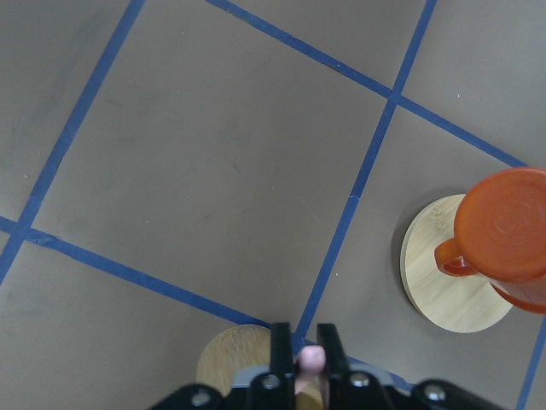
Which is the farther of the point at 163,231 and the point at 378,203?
the point at 378,203

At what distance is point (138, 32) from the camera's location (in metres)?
0.324

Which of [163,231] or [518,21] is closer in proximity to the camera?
[163,231]

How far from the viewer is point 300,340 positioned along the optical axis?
339mm

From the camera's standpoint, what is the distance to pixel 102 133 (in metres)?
0.314

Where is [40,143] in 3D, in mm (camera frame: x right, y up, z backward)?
(-184, 45, -305)

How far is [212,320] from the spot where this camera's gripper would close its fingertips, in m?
0.182

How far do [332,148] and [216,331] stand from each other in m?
0.187

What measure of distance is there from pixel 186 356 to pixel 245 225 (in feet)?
0.383

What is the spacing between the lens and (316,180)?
13.74 inches

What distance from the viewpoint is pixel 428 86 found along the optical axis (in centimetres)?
37.6

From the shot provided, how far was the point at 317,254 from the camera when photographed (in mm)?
346

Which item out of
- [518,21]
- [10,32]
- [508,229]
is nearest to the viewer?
[508,229]

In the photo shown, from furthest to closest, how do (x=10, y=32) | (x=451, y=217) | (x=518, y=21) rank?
(x=518, y=21) > (x=451, y=217) > (x=10, y=32)

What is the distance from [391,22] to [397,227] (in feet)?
0.632

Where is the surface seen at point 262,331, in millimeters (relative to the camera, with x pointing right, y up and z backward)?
(-12, -103, -314)

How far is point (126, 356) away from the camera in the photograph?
31.1 centimetres

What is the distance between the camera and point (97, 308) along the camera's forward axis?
30.8cm

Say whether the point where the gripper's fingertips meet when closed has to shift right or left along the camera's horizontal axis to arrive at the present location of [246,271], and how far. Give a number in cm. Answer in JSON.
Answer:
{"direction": "left", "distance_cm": 3.8}

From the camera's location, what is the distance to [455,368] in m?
0.367

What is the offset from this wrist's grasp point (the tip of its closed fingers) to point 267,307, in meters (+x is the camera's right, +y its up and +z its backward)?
(-0.020, -0.029, -0.175)

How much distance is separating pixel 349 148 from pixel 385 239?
0.293ft

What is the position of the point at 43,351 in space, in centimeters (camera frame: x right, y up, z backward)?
(-17.9, -11.4, -29.9)

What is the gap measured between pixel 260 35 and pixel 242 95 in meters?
0.056

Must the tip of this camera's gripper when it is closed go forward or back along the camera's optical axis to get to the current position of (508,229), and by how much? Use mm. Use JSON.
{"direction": "forward", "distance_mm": 56}

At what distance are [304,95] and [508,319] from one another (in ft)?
0.951
